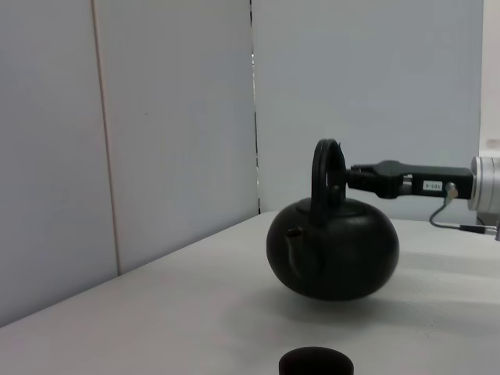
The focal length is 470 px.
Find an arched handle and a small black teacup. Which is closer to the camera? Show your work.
Arched handle: pixel (328, 166), depth ≈ 45.4 cm
Small black teacup: pixel (316, 363), depth ≈ 33.8 cm
Depths: 33.8 < 45.4
Closer to the camera: small black teacup
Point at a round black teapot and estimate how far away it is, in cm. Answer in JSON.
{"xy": [335, 250], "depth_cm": 41.8}
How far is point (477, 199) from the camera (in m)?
0.45
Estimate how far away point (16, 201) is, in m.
0.50
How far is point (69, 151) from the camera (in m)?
0.55
